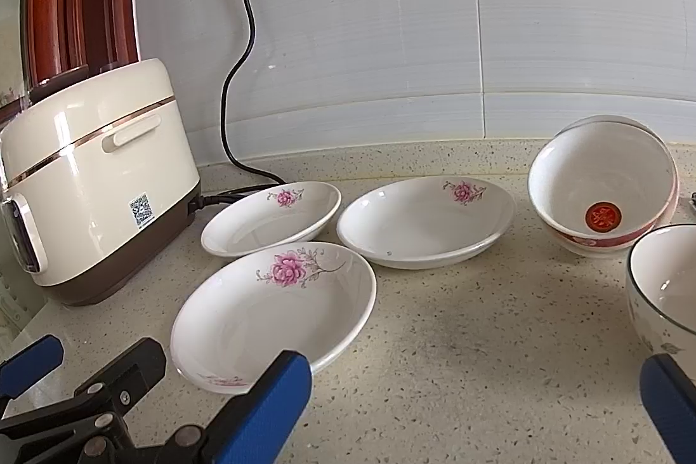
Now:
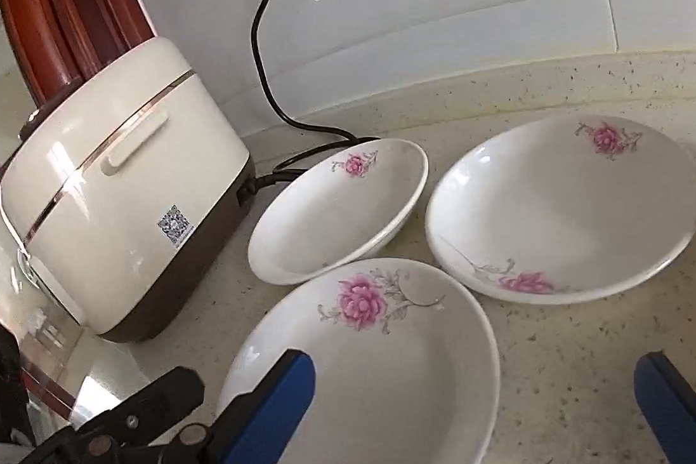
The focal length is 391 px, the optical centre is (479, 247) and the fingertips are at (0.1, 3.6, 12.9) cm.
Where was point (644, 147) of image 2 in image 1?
[485, 195]
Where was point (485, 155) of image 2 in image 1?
[381, 192]
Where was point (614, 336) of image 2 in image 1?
[449, 291]
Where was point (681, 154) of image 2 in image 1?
[506, 195]
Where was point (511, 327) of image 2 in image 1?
[385, 287]
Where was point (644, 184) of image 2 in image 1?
[481, 216]
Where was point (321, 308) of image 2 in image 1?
[258, 272]
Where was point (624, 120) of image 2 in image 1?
[476, 180]
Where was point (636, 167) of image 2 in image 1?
[478, 207]
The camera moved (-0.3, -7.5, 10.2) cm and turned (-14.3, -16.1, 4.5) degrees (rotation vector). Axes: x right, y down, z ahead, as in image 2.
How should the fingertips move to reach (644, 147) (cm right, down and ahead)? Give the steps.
Match in image 1: (485, 195)
Lens distortion: too large to triangulate
Depth by eye ≈ 20.8 cm
Right of the camera ≈ 9.7 cm
Down from the camera ≈ -5.8 cm
From the fingertips = (right, down, depth) − fingertips = (9.7, -5.8, 20.8) − (0.1, 3.6, 12.9) = (9.6, -9.4, 7.9) cm
Would the fingertips close on that exact spot? no
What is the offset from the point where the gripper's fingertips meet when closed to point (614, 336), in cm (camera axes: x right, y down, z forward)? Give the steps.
Match in image 1: (449, 291)
Lens distortion: small
With the camera's turn undone = (449, 291) rotated by (14.3, 16.1, -4.5) degrees = (560, 190)
Shift in y = 190 − 336 = -146 px
Pixels from centre = 190 − 247 = -57 px
Depth = (focal length × move down − pixels from centre × move ahead) ÷ shift = (391 × (-7.5) − (-57) × 10.2) ÷ (-146) = (-2932.5 − (-581.4)) ÷ (-146) = -2351.1 ÷ (-146) = 16.1 cm
Right of the camera ≈ 5.9 cm
Down from the camera ≈ 3.9 cm
From the fingertips = (right, down, depth) − fingertips = (5.9, 3.9, 16.1) − (0.1, 3.6, 12.9) = (5.8, 0.3, 3.2) cm
Would the fingertips close on that exact spot? no
